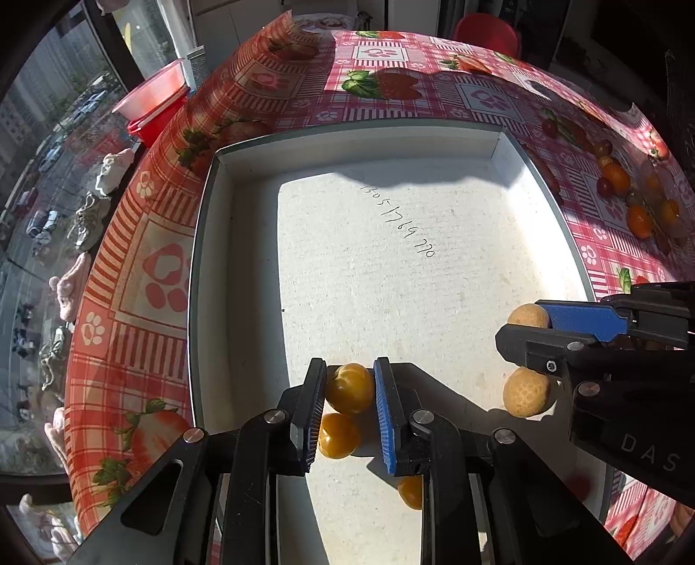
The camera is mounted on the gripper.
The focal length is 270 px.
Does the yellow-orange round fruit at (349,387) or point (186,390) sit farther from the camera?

point (186,390)

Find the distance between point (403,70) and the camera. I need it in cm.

23.8

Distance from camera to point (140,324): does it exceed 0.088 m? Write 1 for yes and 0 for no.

1

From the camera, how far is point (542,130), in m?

0.202

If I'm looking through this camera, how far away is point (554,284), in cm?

13.6

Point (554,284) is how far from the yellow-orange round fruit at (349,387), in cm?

14.1

